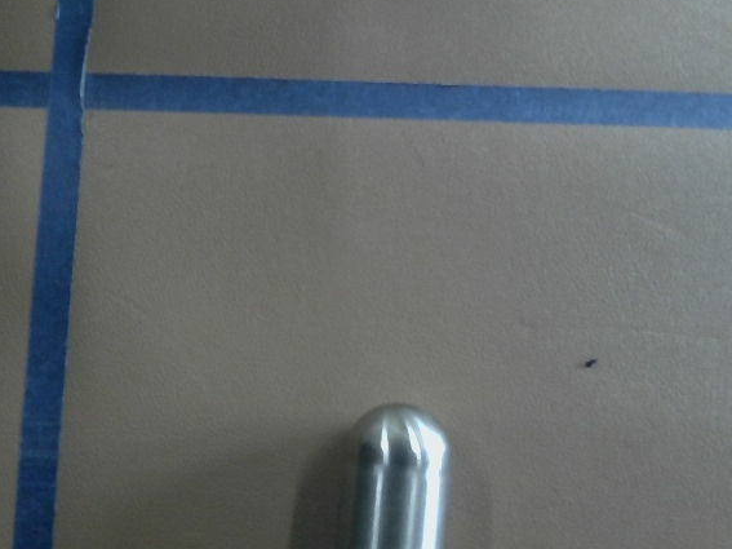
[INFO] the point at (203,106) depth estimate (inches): 6.1
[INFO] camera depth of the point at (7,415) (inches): 5.8
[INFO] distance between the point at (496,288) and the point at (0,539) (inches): 5.3
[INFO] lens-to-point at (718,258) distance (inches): 6.0
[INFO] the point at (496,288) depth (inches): 6.0
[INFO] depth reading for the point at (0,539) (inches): 5.7
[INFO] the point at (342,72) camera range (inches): 6.2
